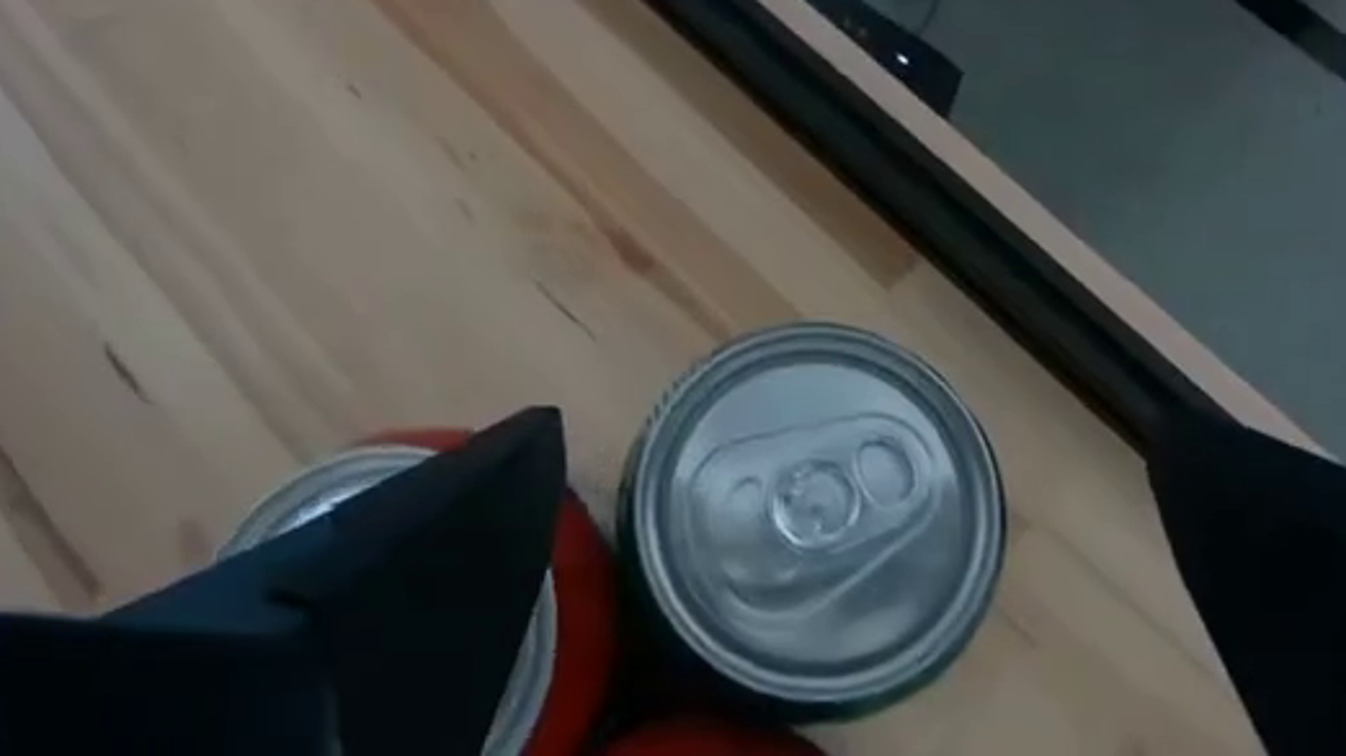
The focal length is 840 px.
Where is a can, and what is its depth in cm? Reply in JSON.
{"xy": [813, 499], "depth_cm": 12.7}
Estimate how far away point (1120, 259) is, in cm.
118.6
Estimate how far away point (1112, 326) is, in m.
0.242
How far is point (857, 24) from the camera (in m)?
0.705
